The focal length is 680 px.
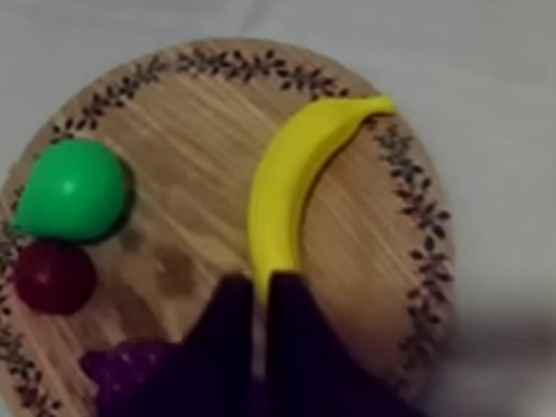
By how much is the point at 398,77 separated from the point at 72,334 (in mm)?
265

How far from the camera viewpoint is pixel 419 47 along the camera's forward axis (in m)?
0.431

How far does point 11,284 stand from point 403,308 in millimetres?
251

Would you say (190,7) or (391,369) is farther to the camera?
(190,7)

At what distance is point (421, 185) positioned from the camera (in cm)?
38.4

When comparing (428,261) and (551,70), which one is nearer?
(428,261)

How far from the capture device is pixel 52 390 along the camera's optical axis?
39.1cm

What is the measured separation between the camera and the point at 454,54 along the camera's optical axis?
42.5cm

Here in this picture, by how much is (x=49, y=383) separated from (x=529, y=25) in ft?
1.274

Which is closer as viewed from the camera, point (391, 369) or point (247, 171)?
point (391, 369)

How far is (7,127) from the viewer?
47.6 cm

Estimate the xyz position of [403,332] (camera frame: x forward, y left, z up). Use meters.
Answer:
(0.361, -0.068, -0.068)

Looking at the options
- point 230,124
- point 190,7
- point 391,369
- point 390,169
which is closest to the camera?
point 391,369

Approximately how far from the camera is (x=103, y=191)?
0.389 m

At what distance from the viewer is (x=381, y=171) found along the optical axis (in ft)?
1.294

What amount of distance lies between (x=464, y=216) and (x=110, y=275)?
0.220 meters

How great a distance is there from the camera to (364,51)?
1.435ft

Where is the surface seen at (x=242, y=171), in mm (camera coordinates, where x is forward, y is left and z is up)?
(420, 22, 23)

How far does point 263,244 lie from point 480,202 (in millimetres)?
131

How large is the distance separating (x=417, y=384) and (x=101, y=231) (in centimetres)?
20.6

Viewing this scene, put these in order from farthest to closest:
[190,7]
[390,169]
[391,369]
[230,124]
[190,7] → [230,124] → [390,169] → [391,369]

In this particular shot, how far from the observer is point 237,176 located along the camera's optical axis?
420mm

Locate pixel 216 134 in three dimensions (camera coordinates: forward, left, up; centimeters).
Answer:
(43.3, 4.0, 4.7)
